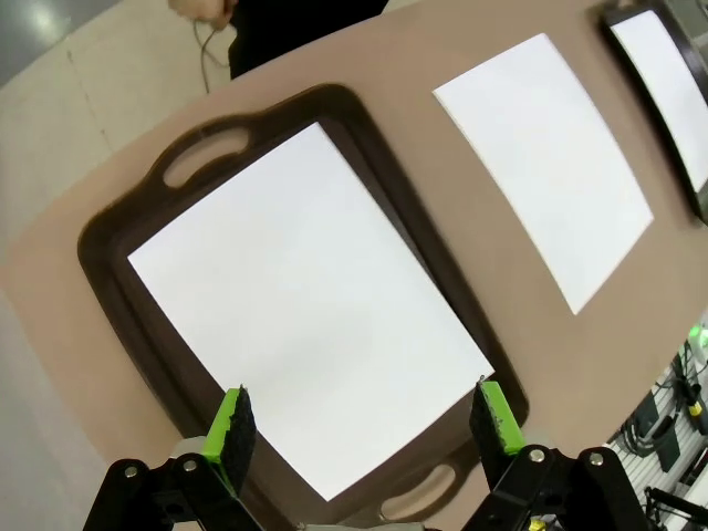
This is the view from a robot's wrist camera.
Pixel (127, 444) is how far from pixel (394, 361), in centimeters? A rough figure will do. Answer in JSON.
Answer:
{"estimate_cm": 27}
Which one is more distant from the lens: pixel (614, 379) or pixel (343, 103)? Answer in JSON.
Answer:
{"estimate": "pixel (614, 379)"}
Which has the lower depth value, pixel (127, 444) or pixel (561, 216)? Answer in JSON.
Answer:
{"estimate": "pixel (127, 444)"}
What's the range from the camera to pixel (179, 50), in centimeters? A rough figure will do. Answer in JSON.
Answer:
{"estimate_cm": 115}
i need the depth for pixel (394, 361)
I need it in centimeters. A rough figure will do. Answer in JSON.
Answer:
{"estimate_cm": 36}
